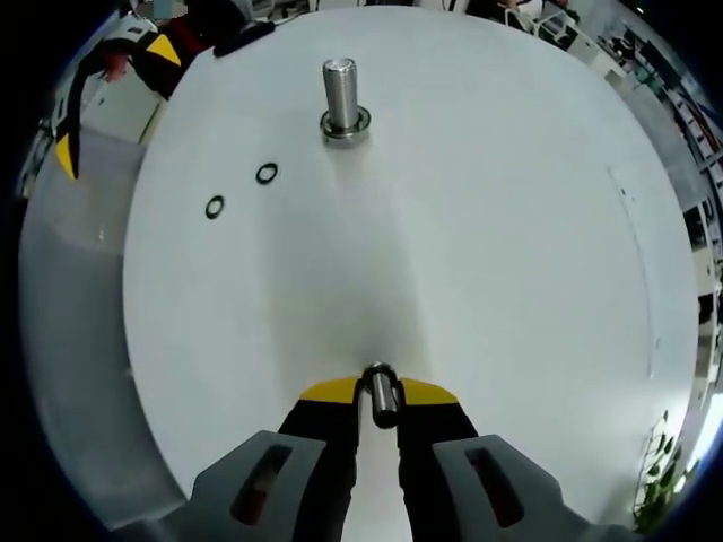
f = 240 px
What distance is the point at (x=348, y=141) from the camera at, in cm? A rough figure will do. 15
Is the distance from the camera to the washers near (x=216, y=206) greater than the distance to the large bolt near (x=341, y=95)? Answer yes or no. Yes.
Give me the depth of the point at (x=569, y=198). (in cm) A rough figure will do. 16
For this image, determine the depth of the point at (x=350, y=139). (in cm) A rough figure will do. 15
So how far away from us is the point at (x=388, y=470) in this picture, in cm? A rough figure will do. 12
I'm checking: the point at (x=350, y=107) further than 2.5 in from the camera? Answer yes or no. Yes.
